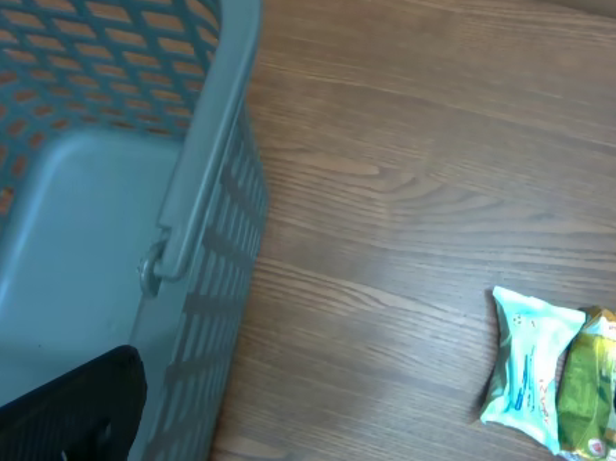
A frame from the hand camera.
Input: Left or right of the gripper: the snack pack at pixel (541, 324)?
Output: right
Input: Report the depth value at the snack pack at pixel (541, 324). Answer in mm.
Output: 415 millimetres
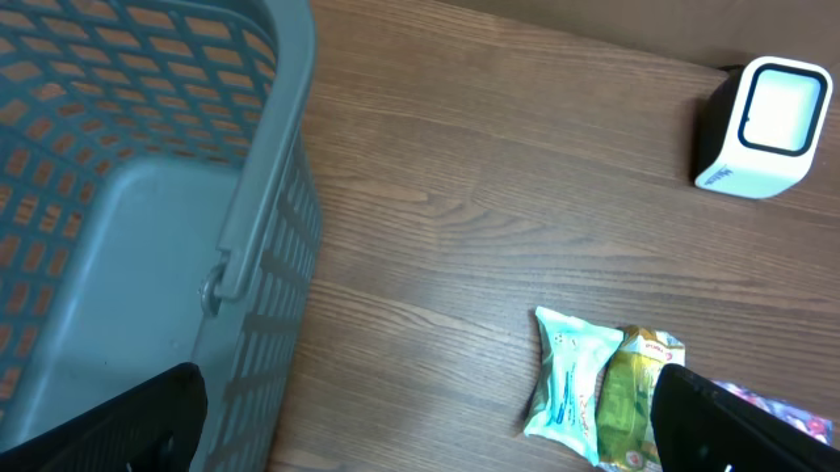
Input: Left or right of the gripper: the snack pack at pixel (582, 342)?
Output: right
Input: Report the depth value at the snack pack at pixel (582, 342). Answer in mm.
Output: 415 millimetres
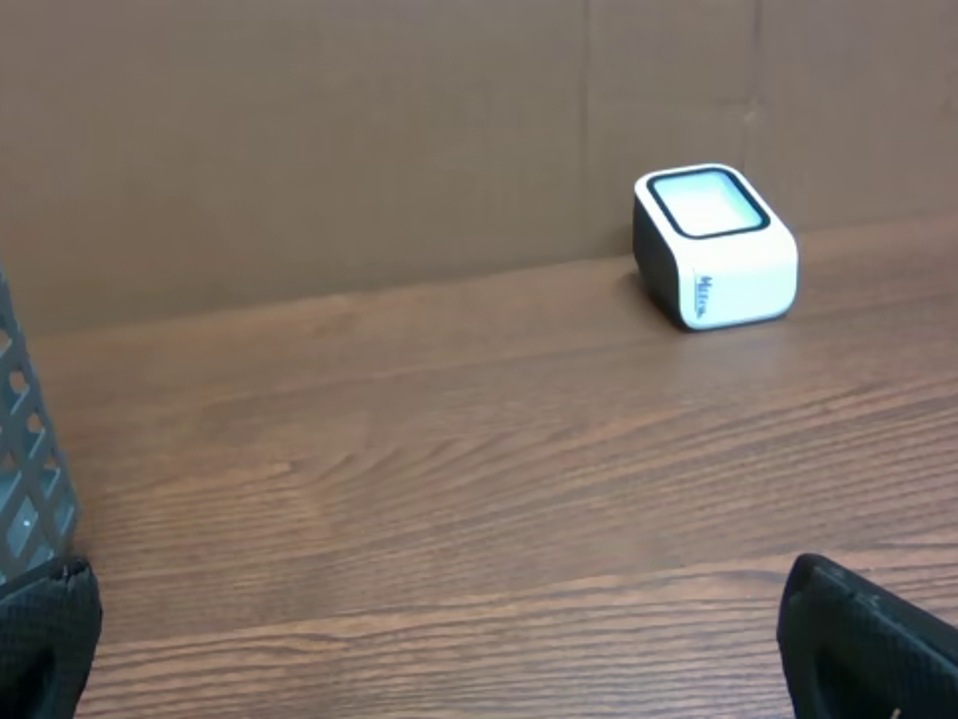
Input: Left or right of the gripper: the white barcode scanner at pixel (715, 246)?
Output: right
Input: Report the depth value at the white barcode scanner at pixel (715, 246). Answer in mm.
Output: 466 millimetres
